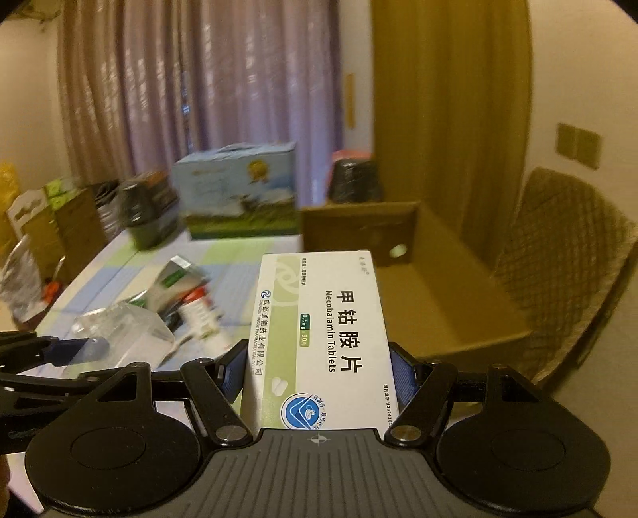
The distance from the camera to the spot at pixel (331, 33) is 112.3 cm.
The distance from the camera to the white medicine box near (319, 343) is 13.2 cm.
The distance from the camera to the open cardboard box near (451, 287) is 40.9 cm.
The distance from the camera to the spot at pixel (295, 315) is 14.3 cm.
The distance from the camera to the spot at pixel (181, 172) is 59.9 cm.
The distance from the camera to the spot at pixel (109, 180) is 152.7 cm.
